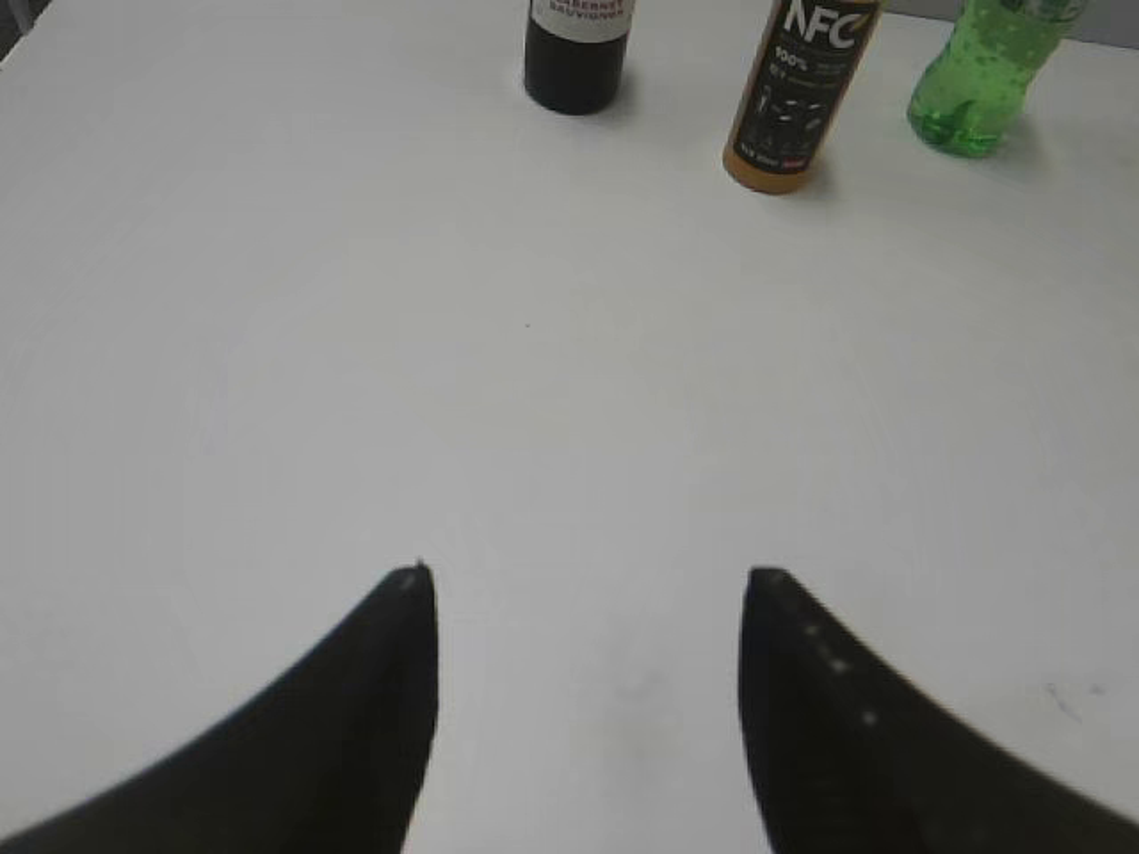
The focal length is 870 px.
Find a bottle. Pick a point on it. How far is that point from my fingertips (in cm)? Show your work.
Where the fingertips would meet: pixel (591, 637), depth ≈ 12.0 cm
Bottle: pixel (815, 40), depth ≈ 43.7 cm
Ahead = object depth − fingertip depth = 43.7 − 12.0 = 31.7 cm
Right of the fingertips ≈ 11.7 cm
Down from the fingertips ≈ -21.2 cm
Total distance = √(ahead² + right² + down²) = √(31.7² + 11.7² + (-21.2)²) = 39.9 cm
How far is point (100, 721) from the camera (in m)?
0.311
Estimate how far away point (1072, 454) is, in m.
0.416
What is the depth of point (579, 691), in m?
0.331
